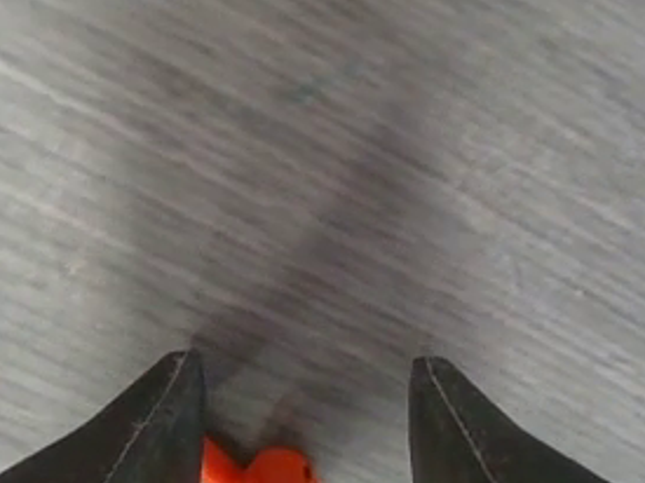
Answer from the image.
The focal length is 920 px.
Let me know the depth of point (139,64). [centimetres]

about 13.5 cm

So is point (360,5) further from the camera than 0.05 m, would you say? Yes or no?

yes

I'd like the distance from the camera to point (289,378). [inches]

about 6.0 in

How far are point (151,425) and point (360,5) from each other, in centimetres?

about 6.6 cm

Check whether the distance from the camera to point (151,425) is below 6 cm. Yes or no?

no

